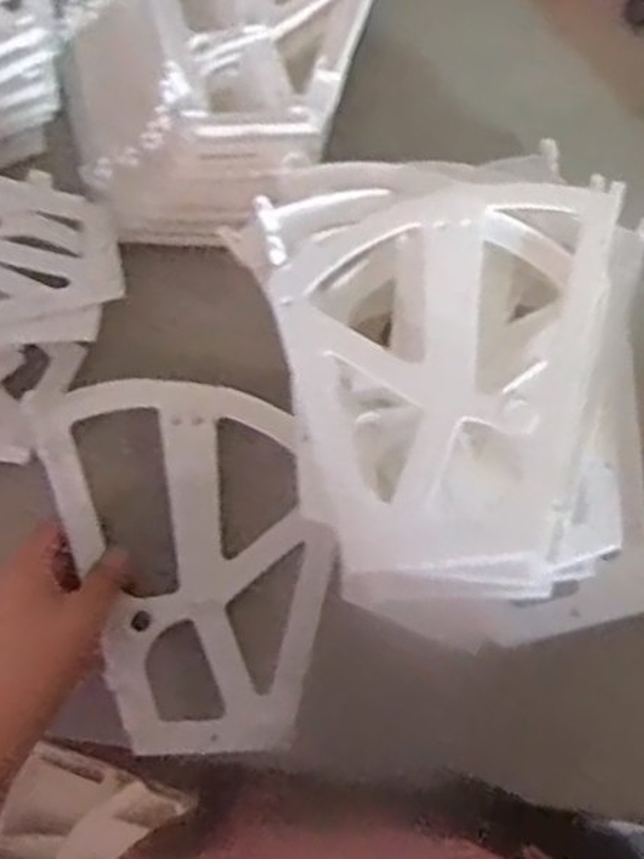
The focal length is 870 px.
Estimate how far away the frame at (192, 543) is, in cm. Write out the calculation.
Endpoints: (149, 378), (261, 753)
True size ~ 26.4 cm
Size in pixels = sqrt((261 - 149)**2 + (753 - 378)**2) = 391 px
Depth = focal length * true size / size in pixels = 870 * 26.4 / 391 = 58.7 cm
